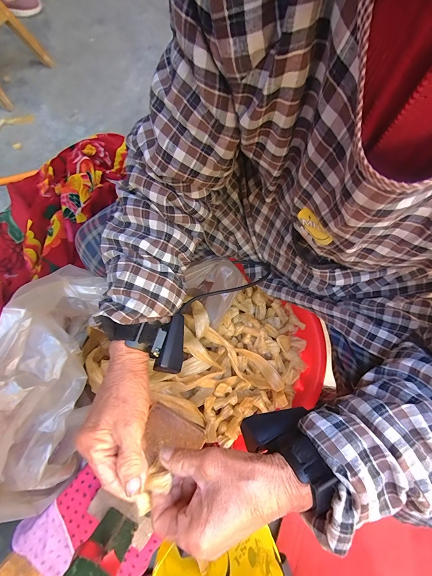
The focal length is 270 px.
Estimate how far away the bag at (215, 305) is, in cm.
41.8
